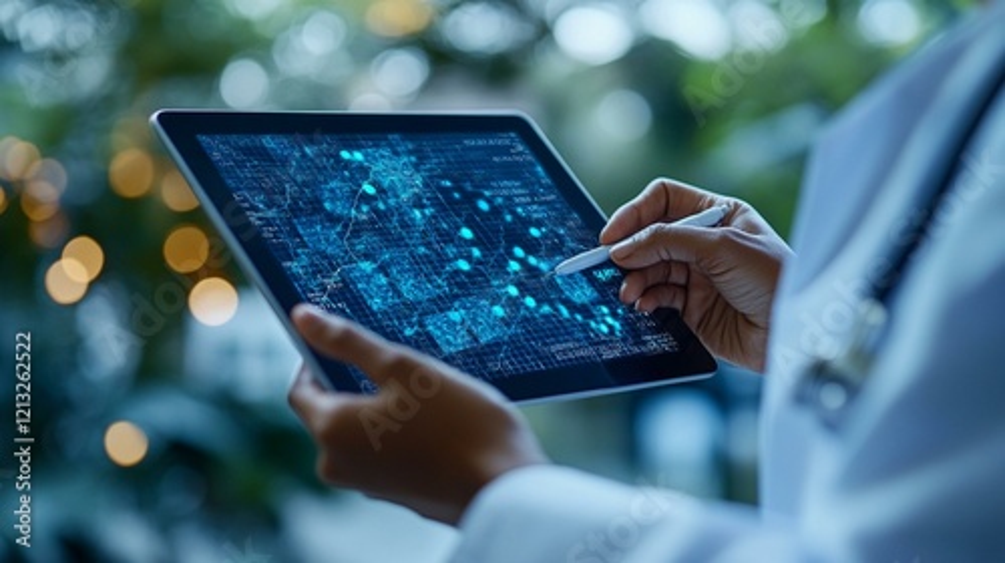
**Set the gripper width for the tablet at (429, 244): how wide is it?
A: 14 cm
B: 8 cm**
A

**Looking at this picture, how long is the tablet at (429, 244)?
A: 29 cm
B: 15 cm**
A

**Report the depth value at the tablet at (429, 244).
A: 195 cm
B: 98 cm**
B

